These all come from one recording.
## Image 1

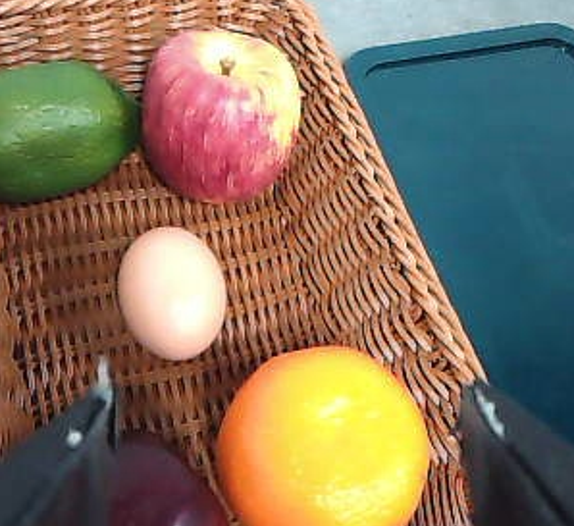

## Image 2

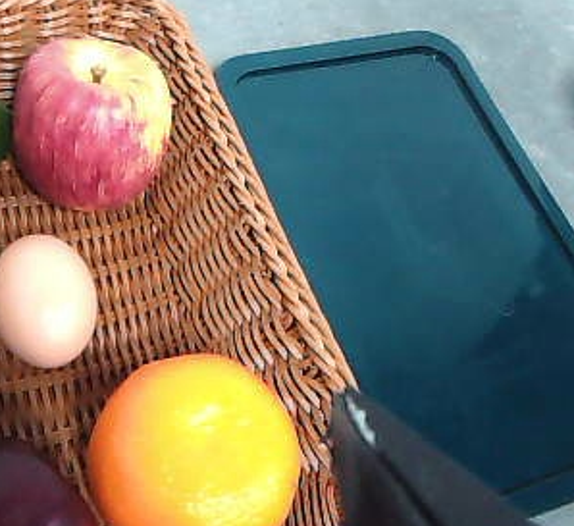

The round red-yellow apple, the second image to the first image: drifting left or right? right
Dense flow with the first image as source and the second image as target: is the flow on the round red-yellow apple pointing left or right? left
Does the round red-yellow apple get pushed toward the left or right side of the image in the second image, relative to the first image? left
